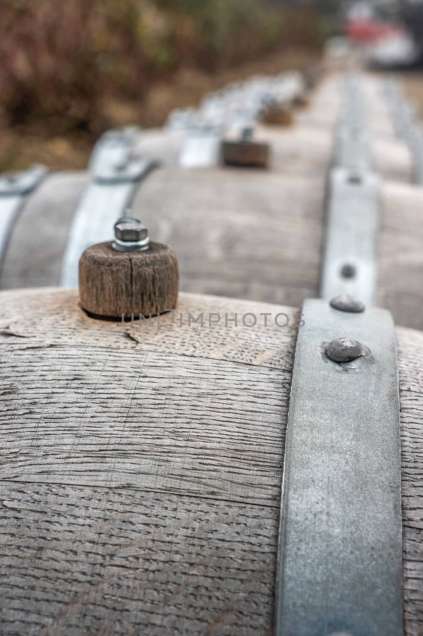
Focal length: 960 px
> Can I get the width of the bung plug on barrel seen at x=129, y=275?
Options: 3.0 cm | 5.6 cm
5.6 cm
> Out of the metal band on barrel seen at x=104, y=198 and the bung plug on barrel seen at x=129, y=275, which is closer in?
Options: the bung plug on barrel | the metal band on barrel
the bung plug on barrel
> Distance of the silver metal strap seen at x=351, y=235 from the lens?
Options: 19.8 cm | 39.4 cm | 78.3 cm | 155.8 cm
78.3 cm
